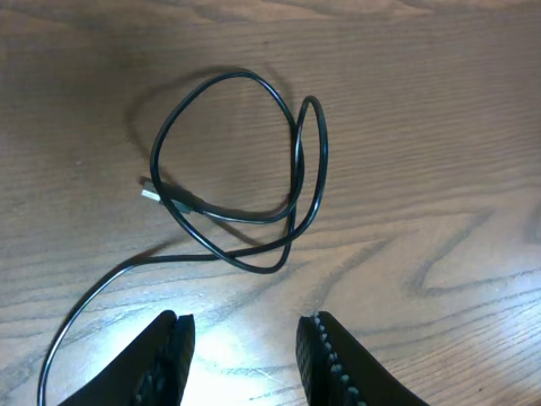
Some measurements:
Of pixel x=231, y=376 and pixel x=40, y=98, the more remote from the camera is pixel x=231, y=376.
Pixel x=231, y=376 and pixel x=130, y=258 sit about 107 mm from each other.
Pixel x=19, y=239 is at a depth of 207 mm.
